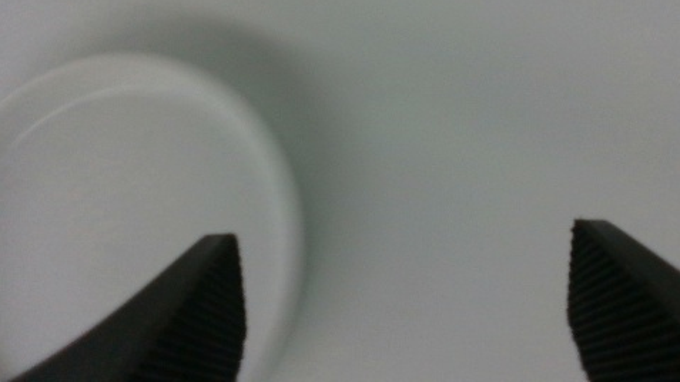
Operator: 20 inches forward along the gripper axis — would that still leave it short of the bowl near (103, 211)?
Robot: nope
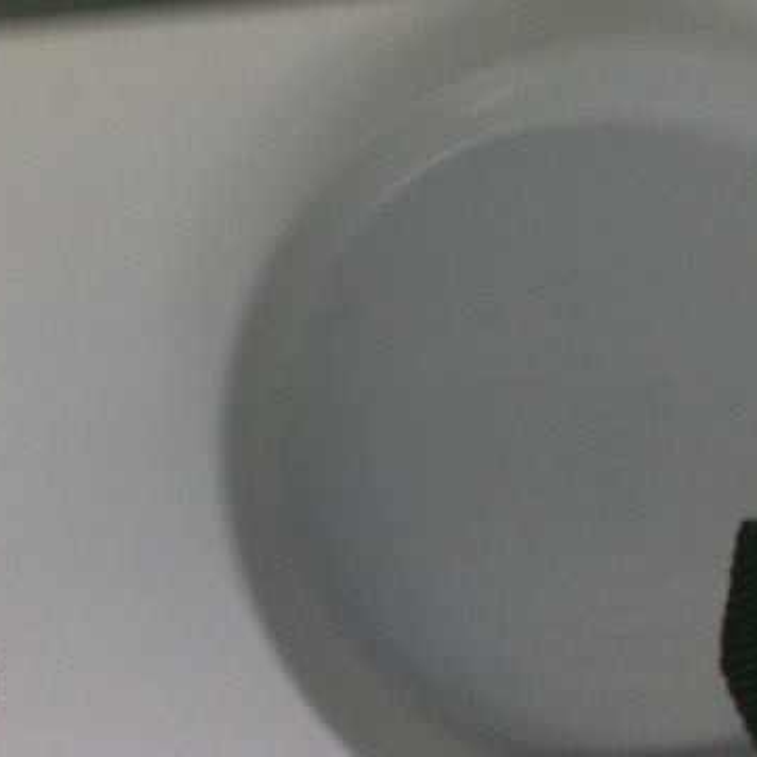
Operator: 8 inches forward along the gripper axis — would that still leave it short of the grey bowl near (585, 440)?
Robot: nope
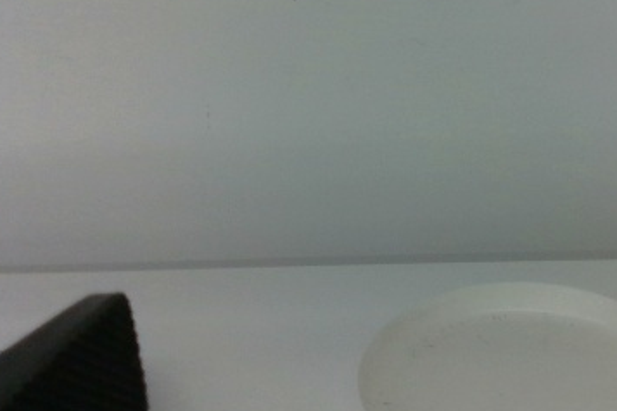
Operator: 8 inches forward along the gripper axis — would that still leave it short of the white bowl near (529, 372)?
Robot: yep
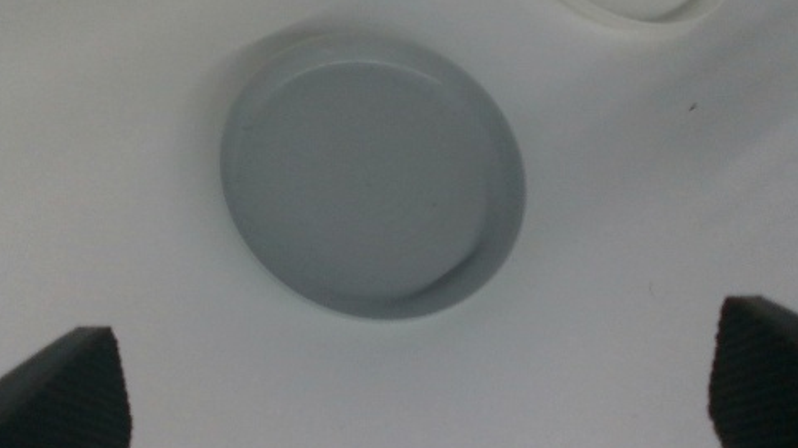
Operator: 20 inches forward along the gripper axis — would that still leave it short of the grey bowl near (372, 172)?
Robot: nope
